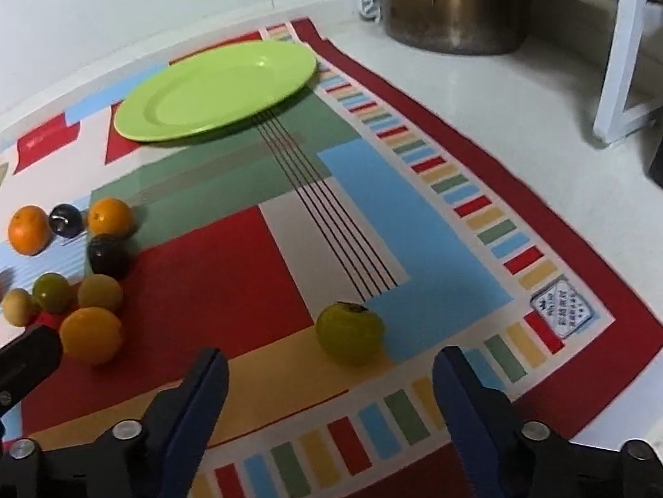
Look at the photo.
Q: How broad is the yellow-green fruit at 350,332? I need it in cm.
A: 2.9 centimeters.
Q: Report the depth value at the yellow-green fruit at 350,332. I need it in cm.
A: 15.9 centimeters.
